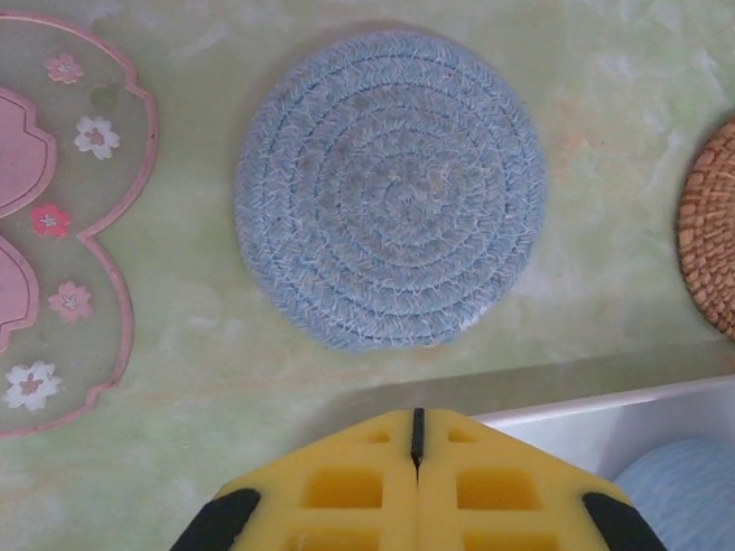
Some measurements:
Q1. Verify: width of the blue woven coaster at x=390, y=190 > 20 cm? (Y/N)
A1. N

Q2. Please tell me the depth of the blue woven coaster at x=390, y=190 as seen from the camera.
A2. 169 mm

